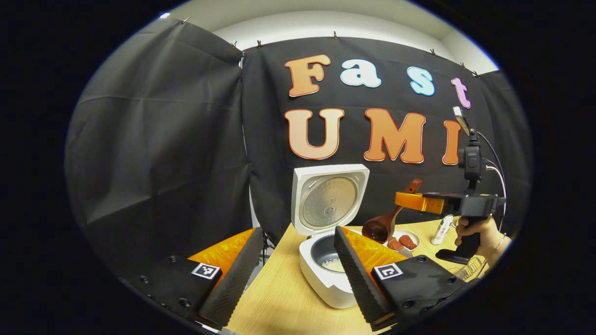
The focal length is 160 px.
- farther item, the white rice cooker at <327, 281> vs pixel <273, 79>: pixel <273, 79>
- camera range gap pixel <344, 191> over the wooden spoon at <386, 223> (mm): 138
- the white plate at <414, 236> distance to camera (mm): 520
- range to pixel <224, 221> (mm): 738
